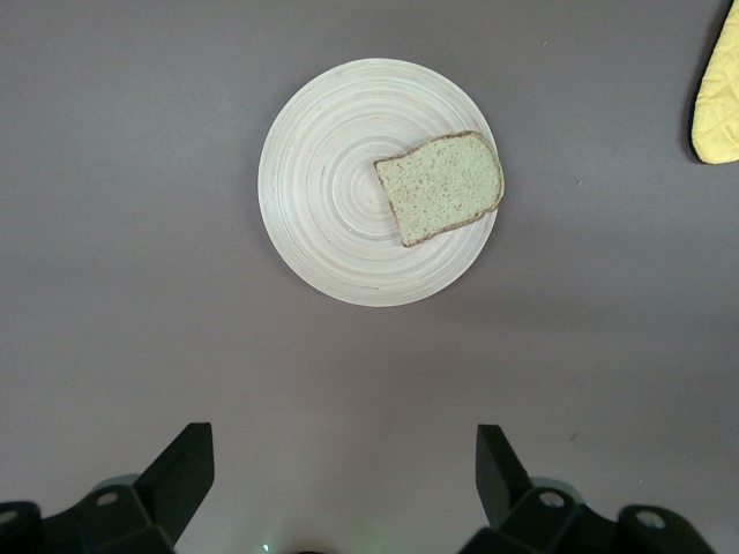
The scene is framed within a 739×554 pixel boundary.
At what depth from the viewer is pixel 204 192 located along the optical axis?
59.5 cm

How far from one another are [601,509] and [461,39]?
2.394ft

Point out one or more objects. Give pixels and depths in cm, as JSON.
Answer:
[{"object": "plate", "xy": [335, 196], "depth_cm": 58.5}]

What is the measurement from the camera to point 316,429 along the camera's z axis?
674 mm

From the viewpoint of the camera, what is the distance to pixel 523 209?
0.60 meters

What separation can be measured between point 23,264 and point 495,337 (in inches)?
26.31

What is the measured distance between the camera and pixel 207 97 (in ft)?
1.86

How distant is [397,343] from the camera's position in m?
0.65

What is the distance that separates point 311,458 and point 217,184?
16.81 inches

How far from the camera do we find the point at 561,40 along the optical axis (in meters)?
0.55

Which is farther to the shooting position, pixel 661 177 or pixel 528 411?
pixel 528 411

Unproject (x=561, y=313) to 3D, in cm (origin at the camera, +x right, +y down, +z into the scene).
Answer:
(26.8, 4.5, 63.4)

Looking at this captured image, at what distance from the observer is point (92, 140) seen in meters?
0.58

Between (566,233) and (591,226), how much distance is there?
0.04 m

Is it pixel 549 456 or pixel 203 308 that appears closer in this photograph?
pixel 203 308

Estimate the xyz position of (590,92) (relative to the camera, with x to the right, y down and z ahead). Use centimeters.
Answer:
(27.8, -24.2, 56.7)

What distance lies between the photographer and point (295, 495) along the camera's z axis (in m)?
0.70

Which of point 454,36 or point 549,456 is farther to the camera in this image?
point 549,456
